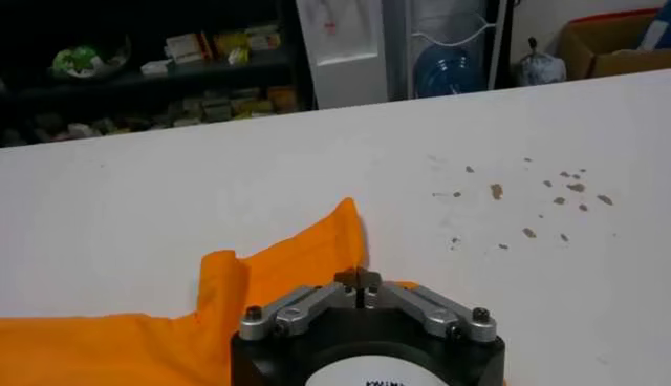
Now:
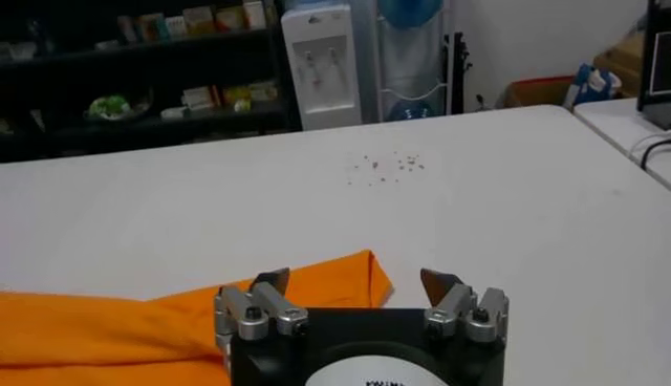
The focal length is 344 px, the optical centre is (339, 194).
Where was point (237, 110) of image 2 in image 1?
[232, 63]
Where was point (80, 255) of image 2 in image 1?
out of view
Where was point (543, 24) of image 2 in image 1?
out of view
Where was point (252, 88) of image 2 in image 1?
[249, 34]
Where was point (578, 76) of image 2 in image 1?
[664, 8]
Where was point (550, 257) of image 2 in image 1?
out of view
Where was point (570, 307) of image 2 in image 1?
out of view
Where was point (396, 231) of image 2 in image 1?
out of view
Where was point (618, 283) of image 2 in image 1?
out of view
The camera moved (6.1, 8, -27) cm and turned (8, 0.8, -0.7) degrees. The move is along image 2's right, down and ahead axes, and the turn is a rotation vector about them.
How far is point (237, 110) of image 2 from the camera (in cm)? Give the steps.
Same point in image 1: (232, 63)
Lens distortion: small
Without the rotation = (232, 63) rotated by (-8, -0.8, 0.7) degrees = (233, 114)
Disparity in x = 233 - 237 = -4 px, too small to triangulate
Depth: about 177.3 cm
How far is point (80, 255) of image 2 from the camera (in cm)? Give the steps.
Same point in image 1: out of view, so can't triangulate
Depth: about 45.1 cm
